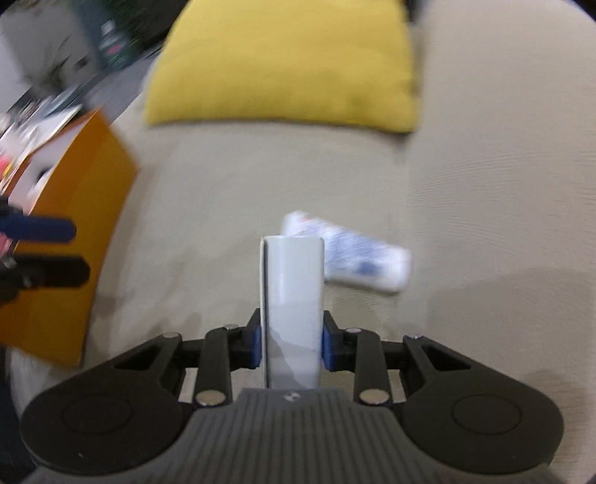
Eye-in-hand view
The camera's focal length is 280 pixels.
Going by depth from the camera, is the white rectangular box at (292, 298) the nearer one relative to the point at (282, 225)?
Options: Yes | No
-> Yes
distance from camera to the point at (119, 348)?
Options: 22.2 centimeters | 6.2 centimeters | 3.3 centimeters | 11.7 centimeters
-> 22.2 centimeters
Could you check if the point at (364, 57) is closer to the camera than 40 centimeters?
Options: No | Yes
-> Yes
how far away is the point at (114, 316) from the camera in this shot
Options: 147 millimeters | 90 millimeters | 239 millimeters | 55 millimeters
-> 239 millimeters
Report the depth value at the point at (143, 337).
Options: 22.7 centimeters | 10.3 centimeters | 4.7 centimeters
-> 22.7 centimeters
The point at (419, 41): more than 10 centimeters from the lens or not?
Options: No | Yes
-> Yes
